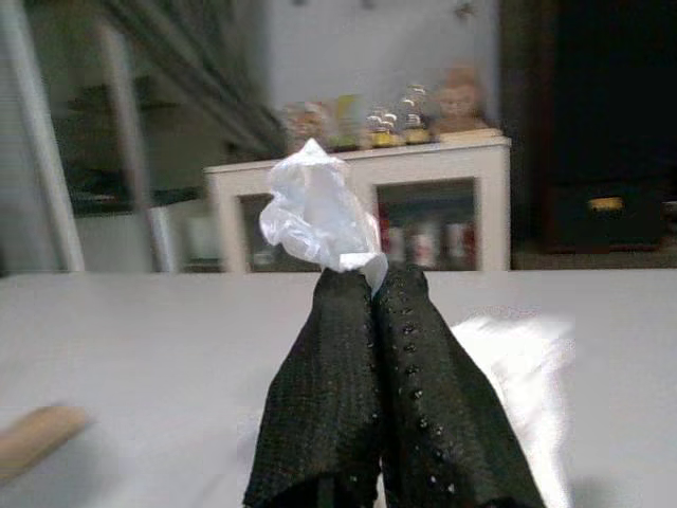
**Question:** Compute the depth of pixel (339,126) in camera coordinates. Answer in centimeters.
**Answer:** 123.8 centimeters

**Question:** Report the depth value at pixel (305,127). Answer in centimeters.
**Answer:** 123.0 centimeters

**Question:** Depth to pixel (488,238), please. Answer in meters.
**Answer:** 0.950 meters

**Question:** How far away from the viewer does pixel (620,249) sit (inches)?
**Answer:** 35.9 inches

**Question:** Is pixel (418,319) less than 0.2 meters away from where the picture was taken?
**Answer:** yes

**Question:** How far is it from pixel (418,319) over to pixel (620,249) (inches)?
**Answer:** 40.4 inches

